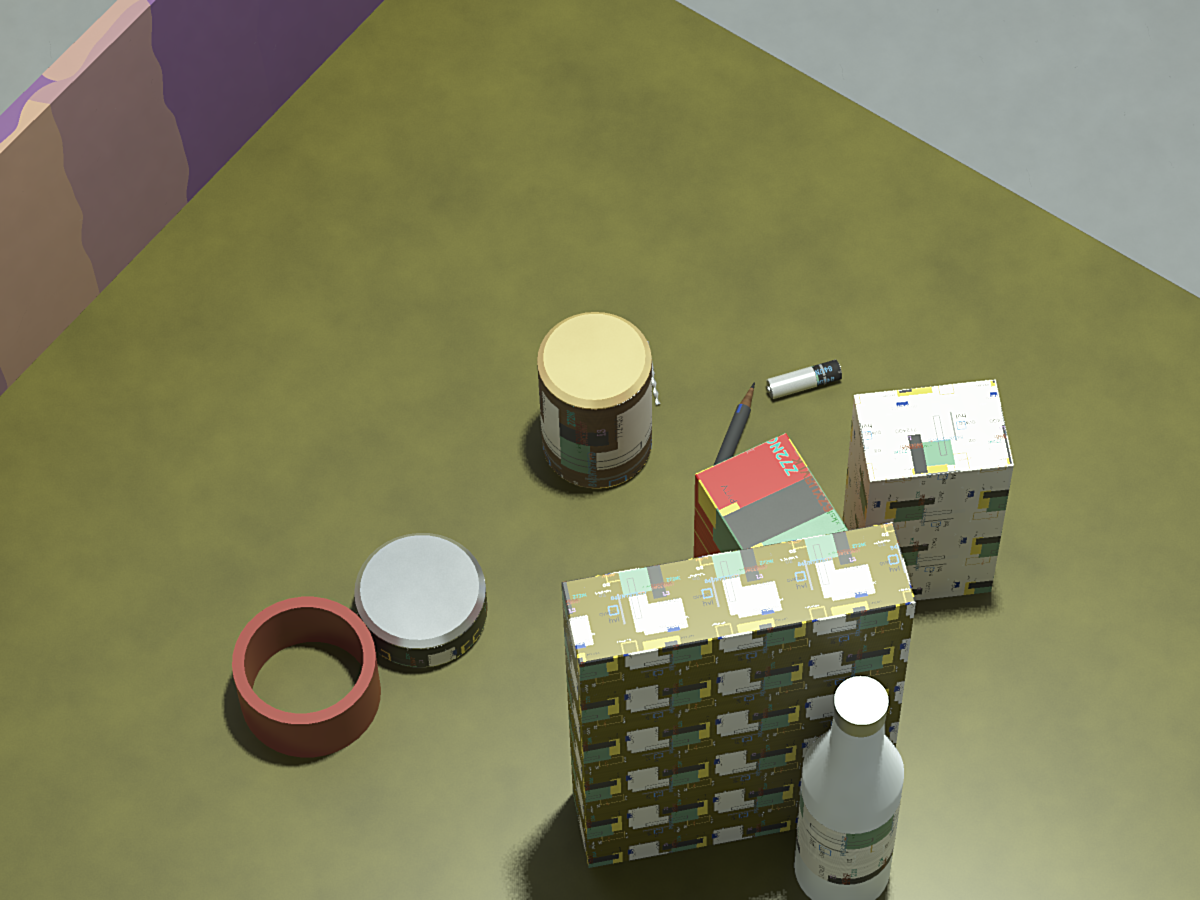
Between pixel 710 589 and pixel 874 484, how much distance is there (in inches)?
8.31

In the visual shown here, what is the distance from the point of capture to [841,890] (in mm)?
2042

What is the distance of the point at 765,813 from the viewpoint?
2.07 metres

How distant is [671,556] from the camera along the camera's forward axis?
86.58 inches

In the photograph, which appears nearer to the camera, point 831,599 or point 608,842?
point 831,599

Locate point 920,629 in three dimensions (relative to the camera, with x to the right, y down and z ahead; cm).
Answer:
(20.9, 11.7, 216.8)

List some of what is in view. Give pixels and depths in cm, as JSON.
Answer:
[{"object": "box", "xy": [722, 684], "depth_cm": 190.2}]

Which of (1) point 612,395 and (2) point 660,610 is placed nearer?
(2) point 660,610

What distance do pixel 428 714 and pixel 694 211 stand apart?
0.43 metres

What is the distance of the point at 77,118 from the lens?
2165 millimetres

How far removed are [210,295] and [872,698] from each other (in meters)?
0.65

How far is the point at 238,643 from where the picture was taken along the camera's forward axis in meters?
2.12

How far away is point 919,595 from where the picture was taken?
7.130 ft

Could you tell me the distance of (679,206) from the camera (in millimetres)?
2344

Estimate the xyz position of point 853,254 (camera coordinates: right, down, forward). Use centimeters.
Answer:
(17.7, -13.6, 232.0)

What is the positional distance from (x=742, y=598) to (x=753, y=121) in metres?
0.61

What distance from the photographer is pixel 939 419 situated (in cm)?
205.8

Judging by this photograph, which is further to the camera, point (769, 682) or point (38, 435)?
point (38, 435)
